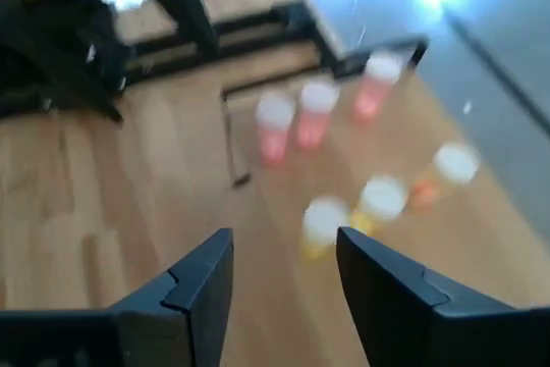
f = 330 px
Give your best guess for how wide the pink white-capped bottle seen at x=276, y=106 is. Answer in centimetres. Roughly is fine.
I'd put it at 2 centimetres.

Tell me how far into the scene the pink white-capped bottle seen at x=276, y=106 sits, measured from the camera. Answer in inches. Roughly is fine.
Somewhere near 9 inches.

